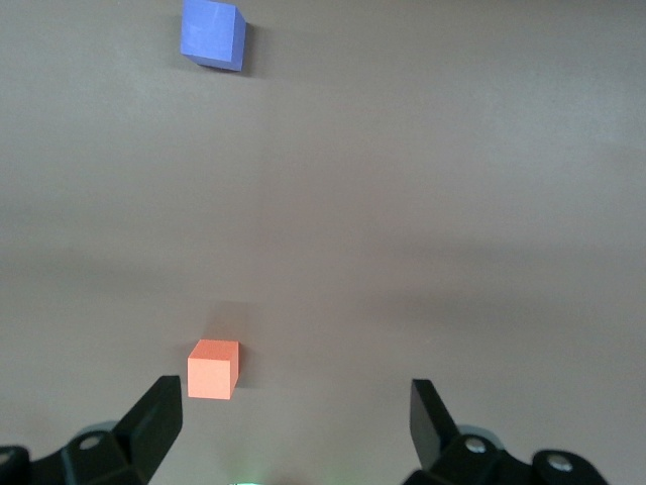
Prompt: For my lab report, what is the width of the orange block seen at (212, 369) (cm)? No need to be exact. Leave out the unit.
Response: 7

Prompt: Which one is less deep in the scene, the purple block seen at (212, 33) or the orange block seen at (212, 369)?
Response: purple block

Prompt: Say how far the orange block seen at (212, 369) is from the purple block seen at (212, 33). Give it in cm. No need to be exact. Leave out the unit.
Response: 43

